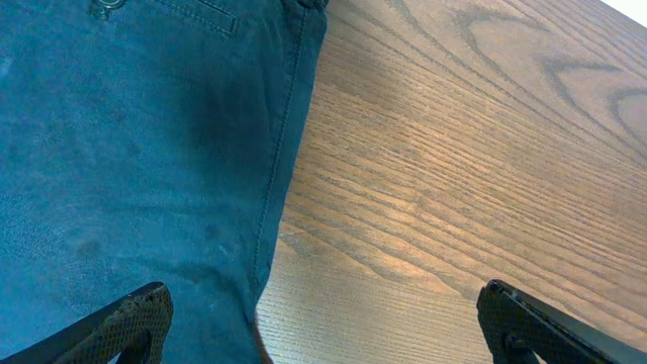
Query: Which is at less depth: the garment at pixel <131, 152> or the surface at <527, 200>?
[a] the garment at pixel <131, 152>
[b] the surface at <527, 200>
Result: [a]
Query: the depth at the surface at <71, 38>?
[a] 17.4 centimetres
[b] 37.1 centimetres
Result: [a]
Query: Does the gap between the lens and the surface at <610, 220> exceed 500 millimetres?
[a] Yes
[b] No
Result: [b]
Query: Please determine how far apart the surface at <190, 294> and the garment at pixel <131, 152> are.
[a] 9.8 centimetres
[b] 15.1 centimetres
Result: [a]
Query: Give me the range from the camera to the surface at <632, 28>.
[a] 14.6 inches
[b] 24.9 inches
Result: [a]
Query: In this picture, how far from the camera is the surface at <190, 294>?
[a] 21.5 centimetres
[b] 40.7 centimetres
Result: [a]
